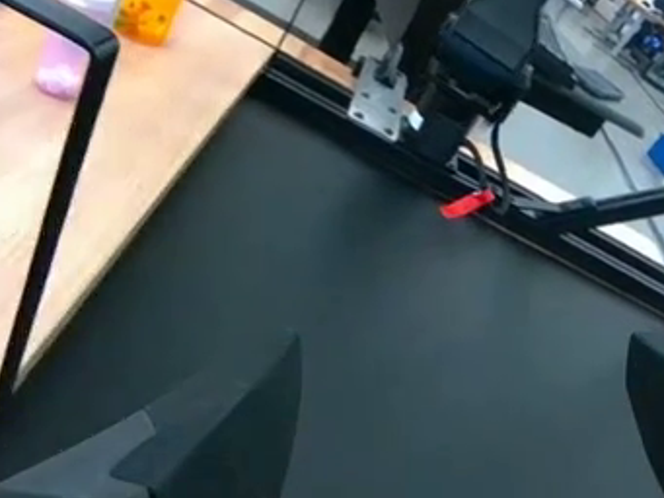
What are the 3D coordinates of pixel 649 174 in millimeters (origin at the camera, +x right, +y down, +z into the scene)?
(2290, -542, 4303)

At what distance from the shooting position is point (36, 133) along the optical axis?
321 millimetres

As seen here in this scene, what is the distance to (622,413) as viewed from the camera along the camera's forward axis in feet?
1.48

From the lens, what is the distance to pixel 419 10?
34.07 inches

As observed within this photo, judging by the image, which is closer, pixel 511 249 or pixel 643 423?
pixel 643 423

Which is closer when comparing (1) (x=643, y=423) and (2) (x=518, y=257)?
(1) (x=643, y=423)

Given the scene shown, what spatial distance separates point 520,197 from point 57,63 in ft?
1.45

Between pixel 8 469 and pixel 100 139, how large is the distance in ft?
0.55

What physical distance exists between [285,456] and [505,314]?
40.9cm

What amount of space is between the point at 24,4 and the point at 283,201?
325mm

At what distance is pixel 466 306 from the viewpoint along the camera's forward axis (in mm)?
463

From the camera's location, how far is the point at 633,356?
0.10 m

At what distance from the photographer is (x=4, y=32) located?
0.37 metres

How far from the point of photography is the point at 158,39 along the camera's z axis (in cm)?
44.3

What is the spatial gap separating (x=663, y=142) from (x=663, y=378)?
197.98 inches

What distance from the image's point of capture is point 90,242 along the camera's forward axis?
285 millimetres

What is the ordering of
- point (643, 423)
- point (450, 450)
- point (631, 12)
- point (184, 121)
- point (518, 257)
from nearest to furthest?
point (643, 423), point (450, 450), point (184, 121), point (518, 257), point (631, 12)

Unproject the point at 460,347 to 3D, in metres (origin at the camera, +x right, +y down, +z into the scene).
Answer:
(0.088, 0.067, 0.423)

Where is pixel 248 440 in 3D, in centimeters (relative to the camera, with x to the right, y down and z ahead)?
(-1.0, 2.4, 8.2)

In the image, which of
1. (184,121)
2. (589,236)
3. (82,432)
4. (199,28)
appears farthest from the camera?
(589,236)

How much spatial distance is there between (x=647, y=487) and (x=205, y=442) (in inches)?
16.68

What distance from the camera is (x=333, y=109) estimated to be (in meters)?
0.57

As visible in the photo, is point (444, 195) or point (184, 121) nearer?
point (184, 121)
